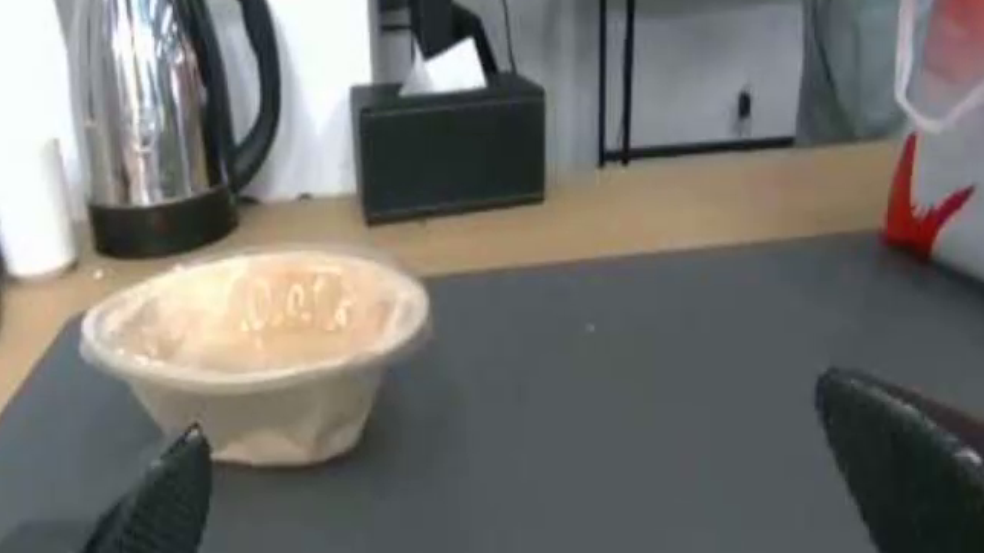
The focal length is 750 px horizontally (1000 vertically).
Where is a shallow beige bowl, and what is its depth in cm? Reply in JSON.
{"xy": [266, 344], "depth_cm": 47.7}
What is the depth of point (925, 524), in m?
0.10
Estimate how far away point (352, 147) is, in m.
0.87
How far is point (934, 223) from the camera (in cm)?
59.9
